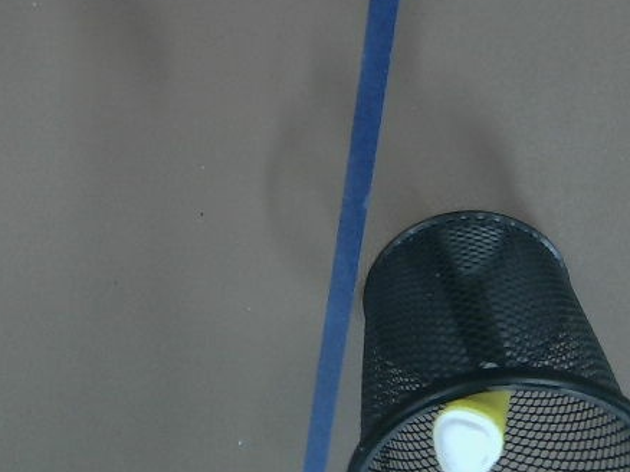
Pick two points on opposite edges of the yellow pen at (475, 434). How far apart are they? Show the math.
Real span ≈ 1.7 cm
Edges: (432, 430), (503, 438)
Apparent span = sqrt((503 - 432)^2 + (438 - 430)^2) = 71 px
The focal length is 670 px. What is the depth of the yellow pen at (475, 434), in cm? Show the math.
Depth = focal length * real span / apparent span = 670 * 1.7 / 71 = 16.0 cm
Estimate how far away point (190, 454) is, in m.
0.297
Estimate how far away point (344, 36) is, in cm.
22.9
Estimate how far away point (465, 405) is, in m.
0.166
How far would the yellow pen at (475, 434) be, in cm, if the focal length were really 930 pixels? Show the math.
Depth = focal length * real span / apparent span = 930 * 1.7 / 71 = 22.3 cm
